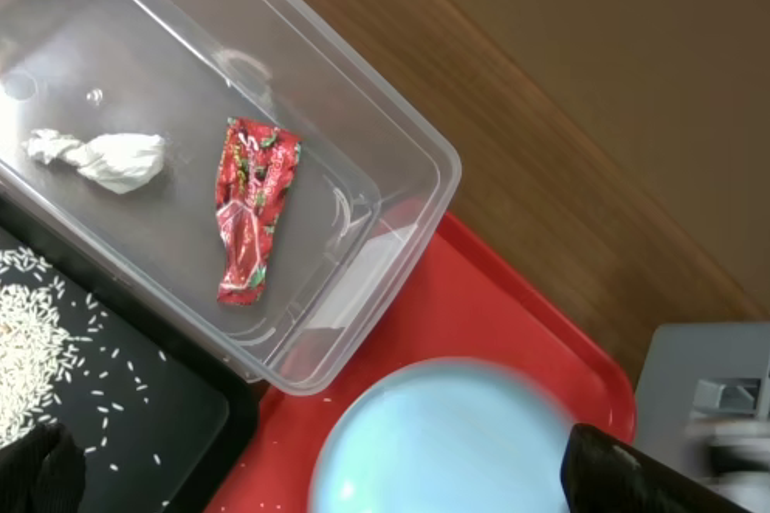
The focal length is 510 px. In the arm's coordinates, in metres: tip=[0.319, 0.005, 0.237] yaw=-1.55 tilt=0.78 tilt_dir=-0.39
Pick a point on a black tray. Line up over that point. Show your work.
Black tray: pixel (192, 426)
Where the gripper would land: (175, 411)
Gap right in the image ≈ 0.012 m
Gap up in the image ≈ -0.009 m
Image right, in the arm's axes = (cos(yaw), sin(yaw)) = (cos(-1.55), sin(-1.55)) = (0.021, -1.000)
Image up, in the arm's axes = (-sin(yaw), cos(yaw)) = (1.000, 0.021)
Move = gap right × image right + gap up × image up = 0.012 × (0.021, -1.000) + (-0.009) × (1.000, 0.021) = (-0.009, -0.012) m
Goal = tip + move = (0.319, 0.005) + (-0.009, -0.012) = (0.310, -0.007) m
Length of the move = √((-0.009)² + (-0.012)²) = 0.015 m
Lined up before the move (within 0.02 m)? 0.015 < 0.02, so yes
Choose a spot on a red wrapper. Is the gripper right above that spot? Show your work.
Red wrapper: pixel (262, 149)
Where the gripper would land: (175, 411)
Gap right in the image ≈ 0.045 m
Gap up in the image ≈ 0.183 m
Image right, in the arm's axes = (cos(yaw), sin(yaw)) = (cos(-1.55), sin(-1.55)) = (0.021, -1.000)
Image up, in the arm's axes = (-sin(yaw), cos(yaw)) = (1.000, 0.021)
Move = gap right × image right + gap up × image up = 0.045 × (0.021, -1.000) + 0.183 × (1.000, 0.021) = (0.184, -0.041) m
Goal = tip + move = (0.319, 0.005) + (0.184, -0.041) = (0.503, -0.036) m
Length of the move = √(0.184² + (-0.041)²) = 0.189 m
Lined up (within 0.02 m)? 0.189 ≥ 0.02, so no
